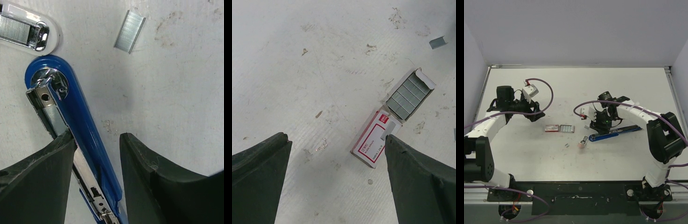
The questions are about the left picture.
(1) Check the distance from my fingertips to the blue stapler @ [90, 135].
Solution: 0.6 inches
